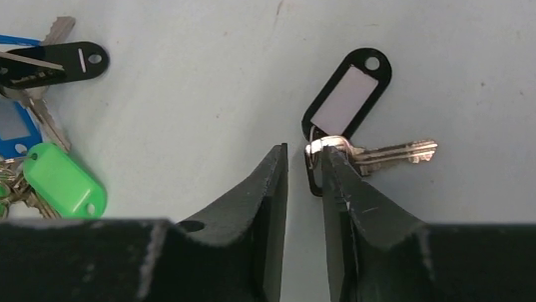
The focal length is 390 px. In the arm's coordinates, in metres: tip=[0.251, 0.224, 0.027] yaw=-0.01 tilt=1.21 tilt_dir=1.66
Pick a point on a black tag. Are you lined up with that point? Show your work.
Black tag: at (352, 91)
Going straight down, the gripper lands at: (315, 163)
Gap right in the picture ≈ 0.017 m
Gap up in the picture ≈ 0.030 m
Picture right, in the arm's axes = (cos(yaw), sin(yaw)) = (cos(-0.01), sin(-0.01)) = (1.000, -0.010)
Picture up, in the arm's axes = (-sin(yaw), cos(yaw)) = (0.010, 1.000)
Move = gap right · picture right + gap up · picture up = 0.017 · (1.000, -0.010) + 0.030 · (0.010, 1.000) = (0.017, 0.030) m
Target = tip + move = (0.251, 0.224) + (0.017, 0.030) = (0.268, 0.254) m
Distance to move = √(0.017² + 0.030²) = 0.034 m
Lined up (within 0.02 m)? 0.034 ≥ 0.02, so no
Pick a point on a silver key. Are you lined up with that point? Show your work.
Silver key: at (367, 161)
Going straight down, the gripper lands at: (315, 163)
Gap right in the picture ≈ 0.022 m
Gap up in the picture ≈ 0.000 m
Picture right, in the arm's axes = (cos(yaw), sin(yaw)) = (cos(-0.01), sin(-0.01)) = (1.000, -0.010)
Picture up, in the arm's axes = (-sin(yaw), cos(yaw)) = (0.010, 1.000)
Move = gap right · picture right + gap up · picture up = 0.022 · (1.000, -0.010) + 0.000 · (0.010, 1.000) = (0.022, 0.000) m
Target = tip + move = (0.251, 0.224) + (0.022, 0.000) = (0.273, 0.224) m
Distance to move = √(0.022² + 0.000²) = 0.022 m
Lined up (within 0.02 m)? 0.022 ≥ 0.02, so no
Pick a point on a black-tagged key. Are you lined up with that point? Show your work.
Black-tagged key: at (84, 61)
Going straight down, the gripper lands at: (315, 163)
Gap right in the picture ≈ -0.120 m
Gap up in the picture ≈ 0.057 m
Picture right, in the arm's axes = (cos(yaw), sin(yaw)) = (cos(-0.01), sin(-0.01)) = (1.000, -0.010)
Picture up, in the arm's axes = (-sin(yaw), cos(yaw)) = (0.010, 1.000)
Move = gap right · picture right + gap up · picture up = -0.120 · (1.000, -0.010) + 0.057 · (0.010, 1.000) = (-0.119, 0.058) m
Target = tip + move = (0.251, 0.224) + (-0.119, 0.058) = (0.132, 0.282) m
Distance to move = √((-0.119)² + 0.058²) = 0.132 m
Lined up (within 0.02 m)? 0.132 ≥ 0.02, so no
